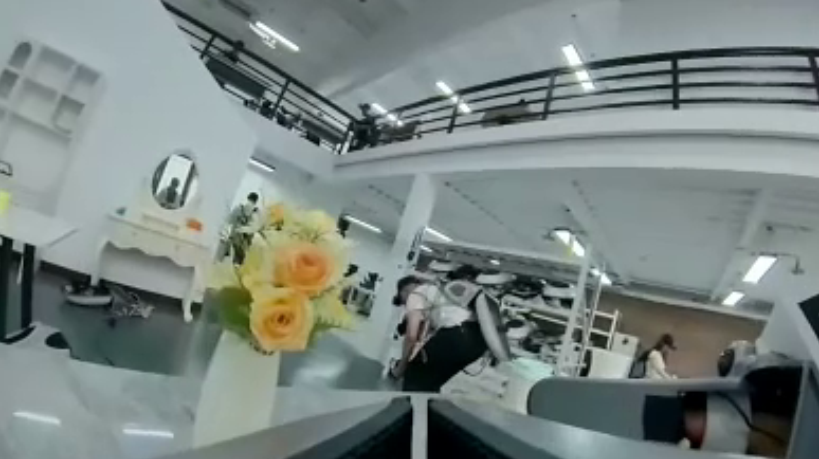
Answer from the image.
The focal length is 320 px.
i wonder if the peach rose at [280, 314] is wider than 8.5 centimetres
no
Which object lies further away from the lens, the peach rose at [280, 314] or the white vase at [238, 386]?
the white vase
